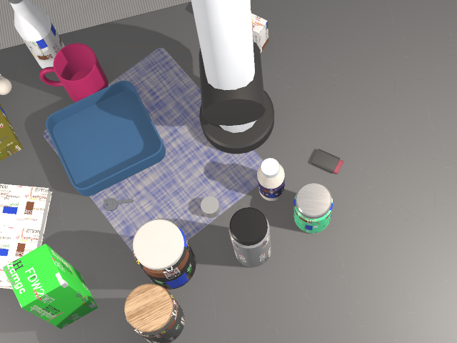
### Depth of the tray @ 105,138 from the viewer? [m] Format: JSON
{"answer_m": 1.42}

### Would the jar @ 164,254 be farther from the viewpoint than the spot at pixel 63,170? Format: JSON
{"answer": false}

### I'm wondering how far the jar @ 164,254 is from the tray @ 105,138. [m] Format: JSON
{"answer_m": 0.33}

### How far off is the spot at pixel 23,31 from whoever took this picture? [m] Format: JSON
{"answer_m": 1.34}

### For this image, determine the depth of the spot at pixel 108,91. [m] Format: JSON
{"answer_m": 1.42}

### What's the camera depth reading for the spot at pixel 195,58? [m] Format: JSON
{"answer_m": 1.46}

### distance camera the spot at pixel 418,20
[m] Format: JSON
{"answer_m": 1.45}

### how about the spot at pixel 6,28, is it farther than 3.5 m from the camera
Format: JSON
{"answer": false}

